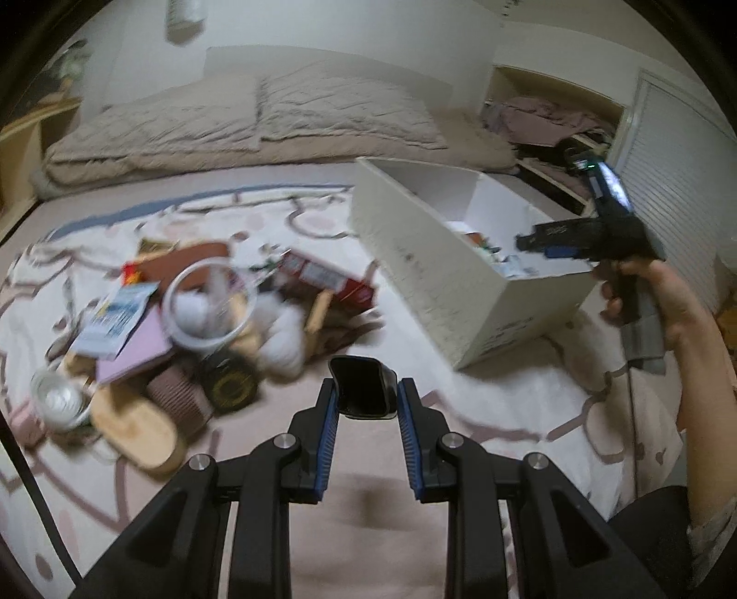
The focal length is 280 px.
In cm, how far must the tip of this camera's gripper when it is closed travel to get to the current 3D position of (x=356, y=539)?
11.0

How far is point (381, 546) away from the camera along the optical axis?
0.139 meters

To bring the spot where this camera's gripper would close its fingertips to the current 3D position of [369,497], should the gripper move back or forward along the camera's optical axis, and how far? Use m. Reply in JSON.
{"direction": "forward", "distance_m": 0.034}

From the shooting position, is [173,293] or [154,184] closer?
[173,293]

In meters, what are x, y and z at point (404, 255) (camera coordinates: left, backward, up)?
(-0.042, -0.310, 0.068)

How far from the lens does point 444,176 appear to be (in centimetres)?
44.6

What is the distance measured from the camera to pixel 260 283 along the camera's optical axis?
0.273 meters

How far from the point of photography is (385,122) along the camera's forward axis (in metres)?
0.789

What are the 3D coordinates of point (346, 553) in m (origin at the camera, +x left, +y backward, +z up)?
(0.013, -0.133, -0.150)

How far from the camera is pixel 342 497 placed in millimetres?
163

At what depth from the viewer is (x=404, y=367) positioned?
254 millimetres

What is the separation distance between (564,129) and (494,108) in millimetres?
445

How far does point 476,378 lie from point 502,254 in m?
0.308

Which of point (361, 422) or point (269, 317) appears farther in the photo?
point (269, 317)

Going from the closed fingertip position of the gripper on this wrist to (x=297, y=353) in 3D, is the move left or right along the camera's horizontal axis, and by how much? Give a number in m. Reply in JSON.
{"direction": "left", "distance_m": 0.054}

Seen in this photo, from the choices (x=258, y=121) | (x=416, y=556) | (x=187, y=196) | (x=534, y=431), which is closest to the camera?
(x=416, y=556)

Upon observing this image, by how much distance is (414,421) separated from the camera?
0.090 m

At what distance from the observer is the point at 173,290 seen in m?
0.198

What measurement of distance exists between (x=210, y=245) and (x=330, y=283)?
134mm

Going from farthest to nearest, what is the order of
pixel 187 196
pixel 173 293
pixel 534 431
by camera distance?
pixel 187 196
pixel 534 431
pixel 173 293

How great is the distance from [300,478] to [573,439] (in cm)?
28.6

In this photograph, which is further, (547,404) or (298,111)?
(298,111)

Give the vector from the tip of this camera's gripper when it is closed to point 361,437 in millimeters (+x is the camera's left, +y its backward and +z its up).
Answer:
(3, -70, -56)

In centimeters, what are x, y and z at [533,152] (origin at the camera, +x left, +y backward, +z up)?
(-86.1, -108.9, 84.4)

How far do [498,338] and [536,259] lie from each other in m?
0.241

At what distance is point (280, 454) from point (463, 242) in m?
0.211

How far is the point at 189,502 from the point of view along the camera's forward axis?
0.050m
